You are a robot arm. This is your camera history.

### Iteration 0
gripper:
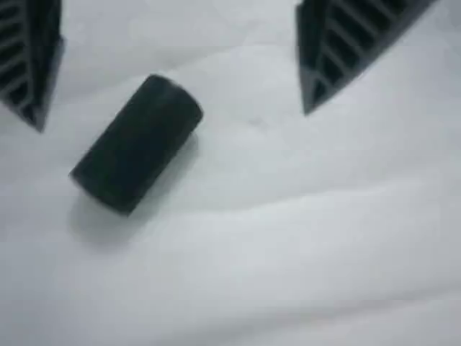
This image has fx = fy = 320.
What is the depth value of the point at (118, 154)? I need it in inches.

7 inches.


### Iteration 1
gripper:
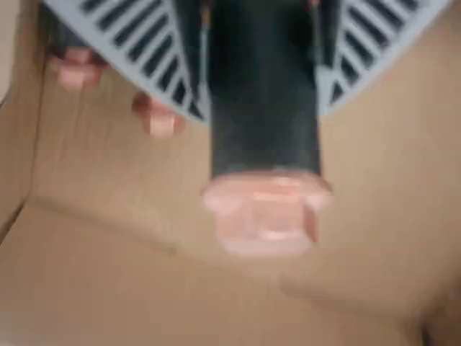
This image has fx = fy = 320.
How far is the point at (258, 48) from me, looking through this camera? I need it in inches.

4 inches.

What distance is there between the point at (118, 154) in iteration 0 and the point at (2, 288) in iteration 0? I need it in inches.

6 inches.

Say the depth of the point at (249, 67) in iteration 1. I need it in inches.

4 inches.

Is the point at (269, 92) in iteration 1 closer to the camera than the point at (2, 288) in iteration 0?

Yep.

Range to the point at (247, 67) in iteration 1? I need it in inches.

4 inches.

